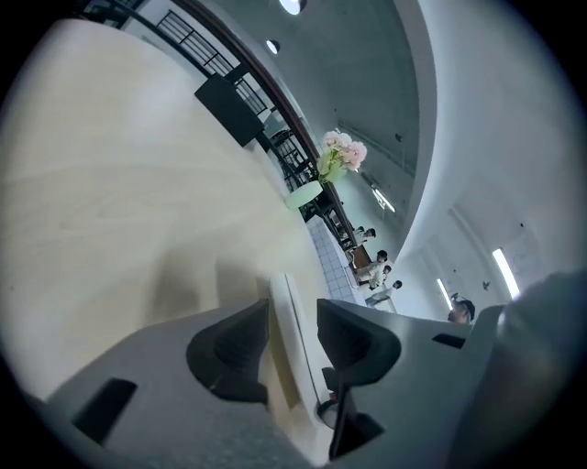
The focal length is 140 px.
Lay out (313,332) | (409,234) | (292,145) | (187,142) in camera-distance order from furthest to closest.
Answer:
(292,145), (409,234), (313,332), (187,142)

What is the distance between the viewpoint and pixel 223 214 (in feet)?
0.548

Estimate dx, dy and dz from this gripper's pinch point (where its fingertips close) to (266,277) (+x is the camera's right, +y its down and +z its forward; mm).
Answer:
(-45, 10, 76)

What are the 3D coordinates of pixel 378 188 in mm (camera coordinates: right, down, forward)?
(3350, -1722, 4797)

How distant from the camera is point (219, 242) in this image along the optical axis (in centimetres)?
14.2

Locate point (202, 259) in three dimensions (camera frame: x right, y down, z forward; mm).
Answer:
(-83, 26, 113)

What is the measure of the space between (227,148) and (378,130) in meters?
4.544

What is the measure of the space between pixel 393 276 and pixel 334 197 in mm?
4682

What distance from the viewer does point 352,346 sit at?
6.2 centimetres

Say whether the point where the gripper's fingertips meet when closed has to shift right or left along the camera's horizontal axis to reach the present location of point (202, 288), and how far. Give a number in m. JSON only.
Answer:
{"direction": "left", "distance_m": 0.084}

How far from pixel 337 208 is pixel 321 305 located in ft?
4.621

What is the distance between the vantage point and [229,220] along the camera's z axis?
0.571ft

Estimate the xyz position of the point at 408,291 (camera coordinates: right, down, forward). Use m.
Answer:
(3.938, 2.040, 3.687)

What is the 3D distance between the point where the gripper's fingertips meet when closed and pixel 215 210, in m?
0.140

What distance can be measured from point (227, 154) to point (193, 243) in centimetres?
22.2

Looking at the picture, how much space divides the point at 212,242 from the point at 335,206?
4.497 feet

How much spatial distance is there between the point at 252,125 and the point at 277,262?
13.71 inches

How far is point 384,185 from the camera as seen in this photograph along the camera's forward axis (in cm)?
435.9

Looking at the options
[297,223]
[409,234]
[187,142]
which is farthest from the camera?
[409,234]

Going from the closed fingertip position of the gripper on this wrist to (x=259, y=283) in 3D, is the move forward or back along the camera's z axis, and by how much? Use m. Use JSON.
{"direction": "forward", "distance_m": 0.056}

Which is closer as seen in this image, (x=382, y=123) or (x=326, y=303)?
(x=326, y=303)

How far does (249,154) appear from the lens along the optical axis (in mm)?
367

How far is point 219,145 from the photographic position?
23.3 cm

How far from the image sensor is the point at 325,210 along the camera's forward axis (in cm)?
138.7

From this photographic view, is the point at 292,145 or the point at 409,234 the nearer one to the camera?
the point at 409,234

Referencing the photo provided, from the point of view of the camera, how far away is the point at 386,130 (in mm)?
2672

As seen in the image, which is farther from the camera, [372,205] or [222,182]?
[372,205]
